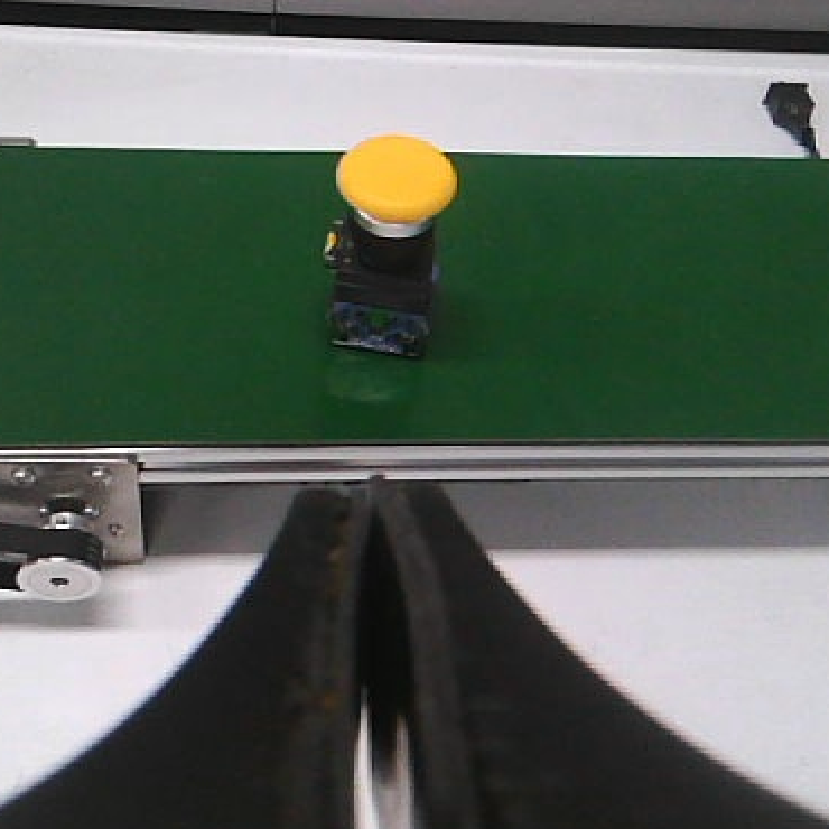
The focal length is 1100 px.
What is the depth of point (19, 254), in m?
0.41
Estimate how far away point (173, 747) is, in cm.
6.9
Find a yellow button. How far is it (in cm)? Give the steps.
Pixel: (397, 178)
Edge pixels: (337, 179), (455, 179)
Size in pixels = 455 - 337 = 118 px
Real size ≈ 3.7 cm
Distance = focal length × real size / size in pixels = 1100 × 3.7 / 118 = 34.5 cm
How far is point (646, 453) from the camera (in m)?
0.38
